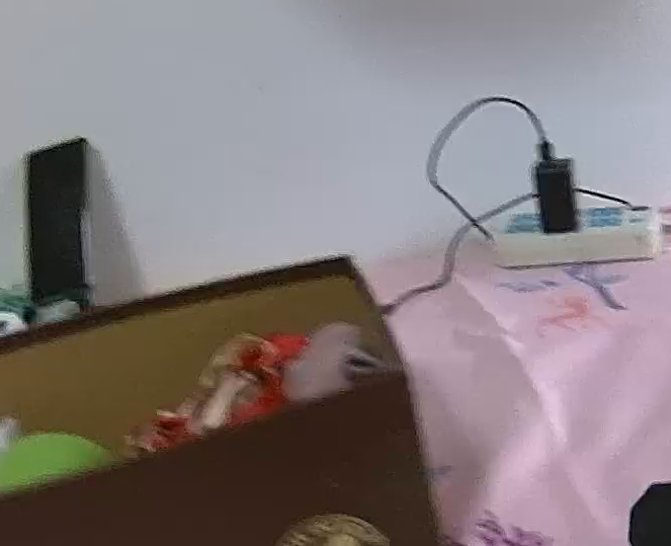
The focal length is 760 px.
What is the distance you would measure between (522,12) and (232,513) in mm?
666

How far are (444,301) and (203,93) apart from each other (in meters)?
0.331

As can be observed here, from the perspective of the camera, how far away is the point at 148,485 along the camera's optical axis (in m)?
0.250

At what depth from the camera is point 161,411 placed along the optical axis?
1.527ft

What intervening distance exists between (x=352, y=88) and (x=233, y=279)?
380 millimetres

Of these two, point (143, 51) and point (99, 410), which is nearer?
point (99, 410)

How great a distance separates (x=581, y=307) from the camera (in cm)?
59.7

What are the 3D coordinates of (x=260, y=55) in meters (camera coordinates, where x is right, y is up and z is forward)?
(-0.081, 0.226, 0.756)

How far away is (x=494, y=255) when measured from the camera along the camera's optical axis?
754 mm

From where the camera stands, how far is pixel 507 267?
73.6cm

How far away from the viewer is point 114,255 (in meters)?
0.795

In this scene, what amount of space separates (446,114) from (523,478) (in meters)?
0.498

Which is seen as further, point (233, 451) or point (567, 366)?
point (567, 366)

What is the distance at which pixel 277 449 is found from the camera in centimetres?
25.5

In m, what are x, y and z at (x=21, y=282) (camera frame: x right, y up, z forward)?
(-0.351, 0.000, 0.791)

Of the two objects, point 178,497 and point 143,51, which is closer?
point 178,497

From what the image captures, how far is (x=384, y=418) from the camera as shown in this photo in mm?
262

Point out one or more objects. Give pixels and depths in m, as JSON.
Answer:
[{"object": "brown cardboard box", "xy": [96, 534], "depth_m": 0.251}, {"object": "black phone", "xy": [58, 220], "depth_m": 0.729}, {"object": "red patterned scarf", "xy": [238, 382], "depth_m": 0.340}, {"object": "power strip", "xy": [582, 240], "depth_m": 0.696}]
